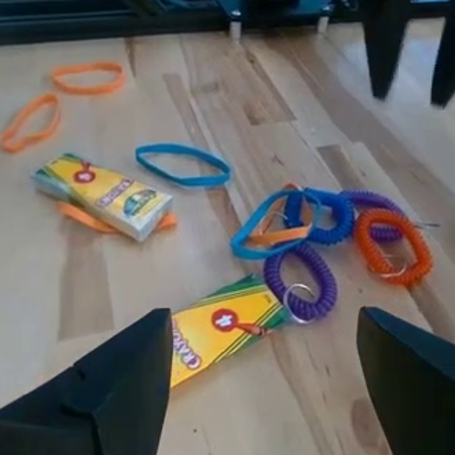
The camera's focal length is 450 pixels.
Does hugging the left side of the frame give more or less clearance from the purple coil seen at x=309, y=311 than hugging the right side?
More.
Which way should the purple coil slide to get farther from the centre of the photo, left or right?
Right.
